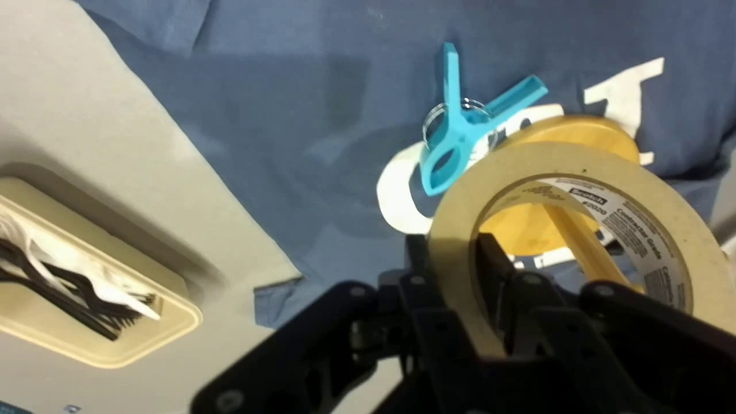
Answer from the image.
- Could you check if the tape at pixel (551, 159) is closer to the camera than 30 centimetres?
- Yes
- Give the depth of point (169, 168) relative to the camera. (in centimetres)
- 36.0 centimetres
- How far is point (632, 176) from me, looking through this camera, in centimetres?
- 17.0 centimetres
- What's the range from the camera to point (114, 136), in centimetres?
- 33.2 centimetres
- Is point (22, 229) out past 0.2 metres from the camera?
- Yes
